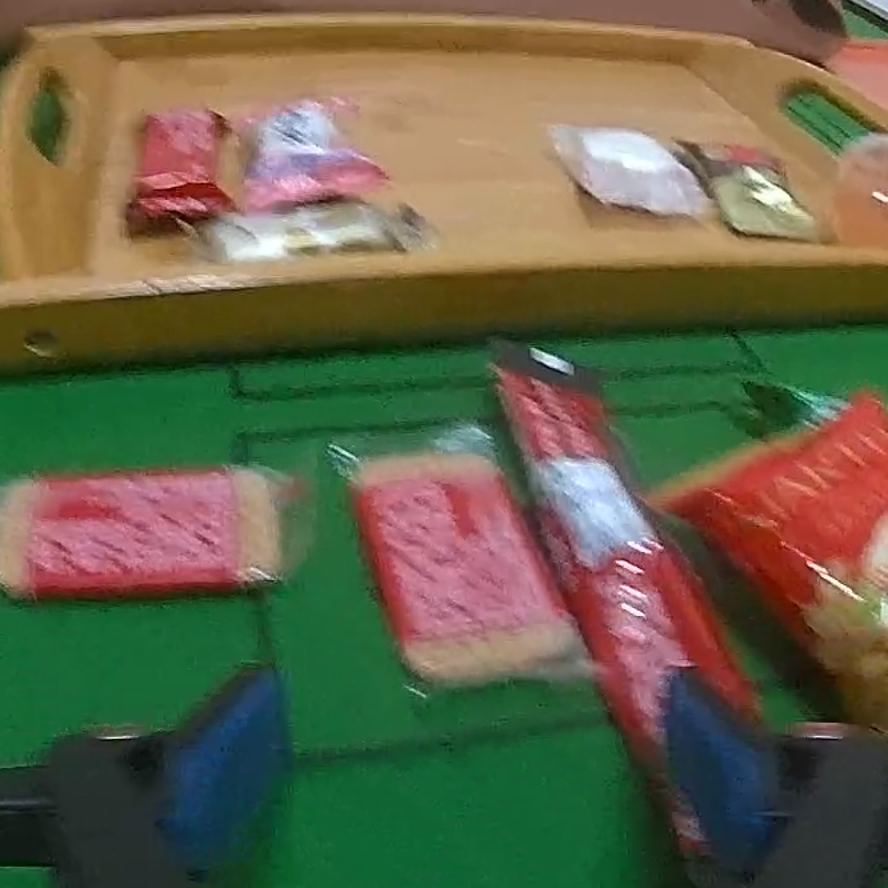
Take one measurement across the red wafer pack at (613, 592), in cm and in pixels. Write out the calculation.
Actual size ≈ 2.6 cm
Edge pixels: (574, 612), (683, 560)
Apparent size = √((683 − 574)² + (612 − 560)²) = 121 px
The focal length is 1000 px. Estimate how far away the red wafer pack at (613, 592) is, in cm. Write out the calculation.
Distance from the camera = focal length × actual size / apparent size = 1000 × 2.6 / 121 = 21.5 cm
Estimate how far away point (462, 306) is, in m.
0.278
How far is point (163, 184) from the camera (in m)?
0.296
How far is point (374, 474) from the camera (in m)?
0.231
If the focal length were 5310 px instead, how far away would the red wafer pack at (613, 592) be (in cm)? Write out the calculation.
Distance from the camera = focal length × actual size / apparent size = 5310 × 2.6 / 121 = 114.1 cm
